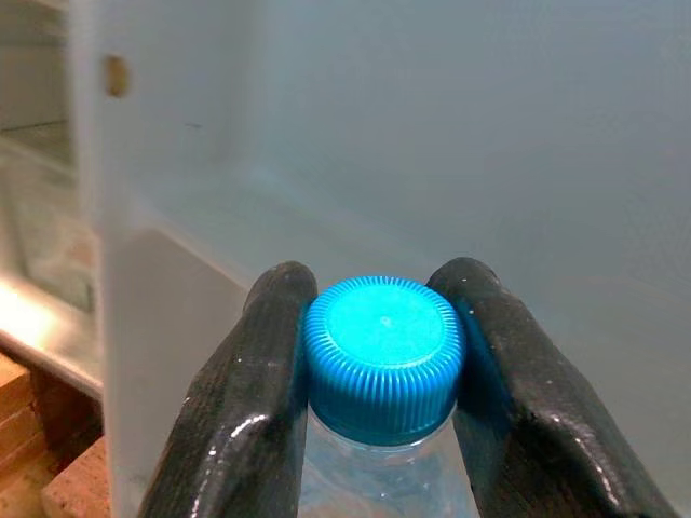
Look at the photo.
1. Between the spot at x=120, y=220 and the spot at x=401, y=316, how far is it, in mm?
165
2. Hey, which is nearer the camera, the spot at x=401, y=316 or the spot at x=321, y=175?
spot at x=401, y=316
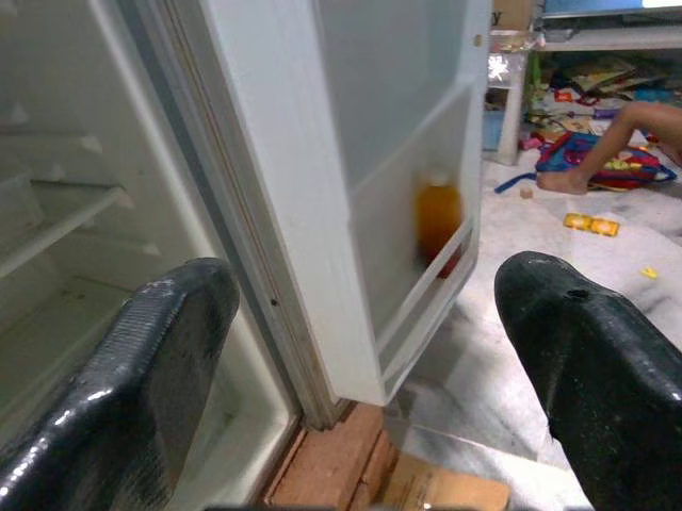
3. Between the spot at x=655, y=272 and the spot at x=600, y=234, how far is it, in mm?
185
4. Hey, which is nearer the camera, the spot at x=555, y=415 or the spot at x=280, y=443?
spot at x=555, y=415
